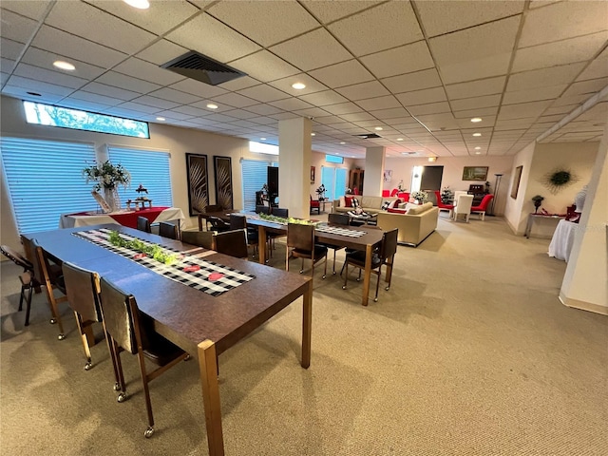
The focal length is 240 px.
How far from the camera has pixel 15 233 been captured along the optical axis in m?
3.87

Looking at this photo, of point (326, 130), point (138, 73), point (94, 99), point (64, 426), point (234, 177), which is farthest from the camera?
point (234, 177)

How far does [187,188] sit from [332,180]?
7.42m

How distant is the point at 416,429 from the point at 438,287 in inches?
86.3

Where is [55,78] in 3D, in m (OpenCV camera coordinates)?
(-2.91, -1.75, 2.82)

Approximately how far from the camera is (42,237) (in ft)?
8.59

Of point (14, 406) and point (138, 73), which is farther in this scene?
point (138, 73)

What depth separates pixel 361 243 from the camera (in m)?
2.64

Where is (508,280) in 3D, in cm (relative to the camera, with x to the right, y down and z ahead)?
(297, 76, 350)

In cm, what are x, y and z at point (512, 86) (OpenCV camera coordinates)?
(234, -158, 271)

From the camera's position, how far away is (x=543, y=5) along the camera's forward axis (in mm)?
1462

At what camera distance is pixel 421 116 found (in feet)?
13.4

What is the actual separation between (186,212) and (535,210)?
346 inches

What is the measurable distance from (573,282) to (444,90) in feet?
8.72

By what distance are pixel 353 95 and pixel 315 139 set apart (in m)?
3.77

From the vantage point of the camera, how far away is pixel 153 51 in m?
2.18

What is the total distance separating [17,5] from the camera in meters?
1.59

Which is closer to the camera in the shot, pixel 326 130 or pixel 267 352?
pixel 267 352

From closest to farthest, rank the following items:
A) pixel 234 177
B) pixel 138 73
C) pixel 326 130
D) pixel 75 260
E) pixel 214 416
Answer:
pixel 214 416 < pixel 75 260 < pixel 138 73 < pixel 326 130 < pixel 234 177

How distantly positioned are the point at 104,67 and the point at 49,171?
2.78m

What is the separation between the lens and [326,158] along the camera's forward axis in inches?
444

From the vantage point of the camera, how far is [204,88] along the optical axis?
10.1 ft

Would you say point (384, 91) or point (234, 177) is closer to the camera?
point (384, 91)
